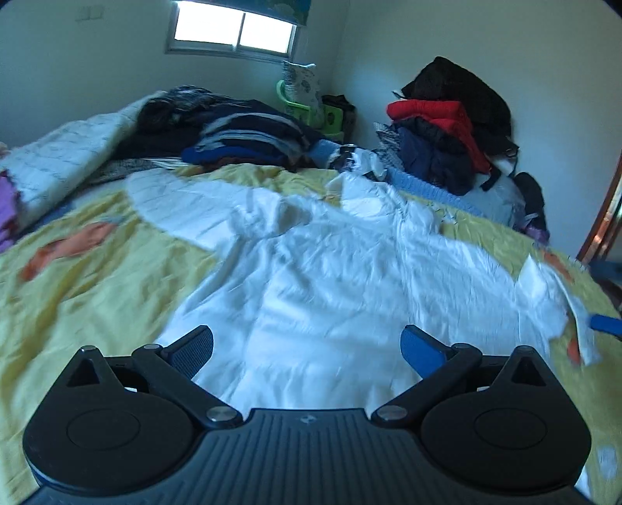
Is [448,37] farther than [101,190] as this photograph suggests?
Yes

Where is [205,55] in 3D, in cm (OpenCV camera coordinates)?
(-71.1, -141.0, 157.2)

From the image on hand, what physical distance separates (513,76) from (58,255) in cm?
253.0

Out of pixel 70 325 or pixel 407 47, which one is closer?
pixel 70 325

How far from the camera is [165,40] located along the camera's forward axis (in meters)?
1.312

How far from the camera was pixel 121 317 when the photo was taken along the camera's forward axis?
27.2 centimetres

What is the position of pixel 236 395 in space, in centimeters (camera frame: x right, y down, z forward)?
(-6.2, 11.8, 23.0)

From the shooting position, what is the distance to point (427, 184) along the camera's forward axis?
0.855 m

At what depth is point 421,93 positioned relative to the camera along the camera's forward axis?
5.006 feet

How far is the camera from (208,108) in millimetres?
767

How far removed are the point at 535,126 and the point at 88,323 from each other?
243.7cm

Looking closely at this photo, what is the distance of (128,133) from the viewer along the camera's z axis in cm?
68.0

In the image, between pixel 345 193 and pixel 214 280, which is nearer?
pixel 214 280

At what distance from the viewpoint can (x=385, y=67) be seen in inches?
82.06

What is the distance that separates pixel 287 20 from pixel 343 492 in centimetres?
262.8

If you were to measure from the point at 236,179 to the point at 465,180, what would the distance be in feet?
4.685

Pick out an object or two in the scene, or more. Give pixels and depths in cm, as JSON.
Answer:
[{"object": "white shirt", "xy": [311, 272], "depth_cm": 38.7}, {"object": "red garment", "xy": [439, 116], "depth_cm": 138.5}, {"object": "yellow bedspread", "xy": [97, 280], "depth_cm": 31.6}]

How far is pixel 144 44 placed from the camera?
123.3 cm
